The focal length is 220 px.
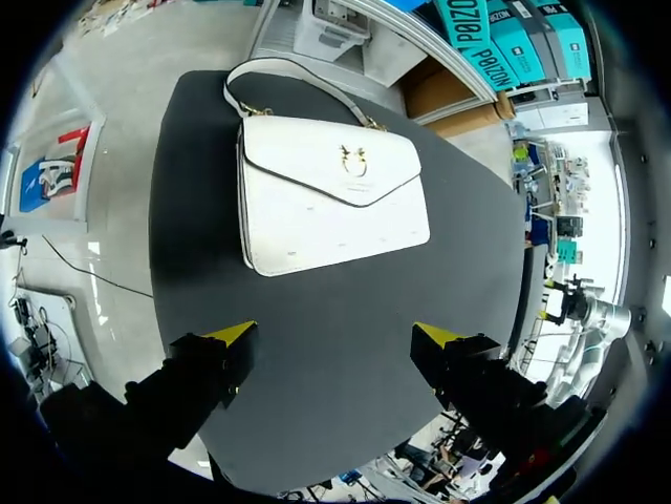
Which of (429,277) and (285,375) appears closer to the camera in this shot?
(285,375)

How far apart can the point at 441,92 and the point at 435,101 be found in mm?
69

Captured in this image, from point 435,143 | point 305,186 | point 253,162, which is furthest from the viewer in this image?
point 435,143

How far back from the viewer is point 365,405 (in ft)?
0.969

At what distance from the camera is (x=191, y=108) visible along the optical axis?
155 millimetres

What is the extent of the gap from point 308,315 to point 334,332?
1.71 inches

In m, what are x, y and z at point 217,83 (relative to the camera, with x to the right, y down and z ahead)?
(-0.127, -0.179, 0.163)

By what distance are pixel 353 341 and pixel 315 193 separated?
0.196 meters

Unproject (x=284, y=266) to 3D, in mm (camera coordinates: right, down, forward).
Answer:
(-37, 12, 159)

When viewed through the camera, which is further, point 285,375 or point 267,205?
point 285,375

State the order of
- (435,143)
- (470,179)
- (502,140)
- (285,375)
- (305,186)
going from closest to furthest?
1. (305,186)
2. (285,375)
3. (435,143)
4. (470,179)
5. (502,140)

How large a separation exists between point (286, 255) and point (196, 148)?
14.0cm

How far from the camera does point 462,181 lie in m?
0.390

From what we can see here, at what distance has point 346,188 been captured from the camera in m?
0.184

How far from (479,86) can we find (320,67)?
779 mm

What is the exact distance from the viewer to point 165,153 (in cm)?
15.0

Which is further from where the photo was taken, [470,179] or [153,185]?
[470,179]

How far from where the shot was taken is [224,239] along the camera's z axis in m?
0.188

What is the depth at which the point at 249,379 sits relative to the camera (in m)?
0.203

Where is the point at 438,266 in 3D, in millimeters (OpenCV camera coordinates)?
(178, 28, 353)

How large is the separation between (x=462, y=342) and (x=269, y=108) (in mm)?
258

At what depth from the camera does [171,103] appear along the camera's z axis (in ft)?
0.470

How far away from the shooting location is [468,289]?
42.3 cm
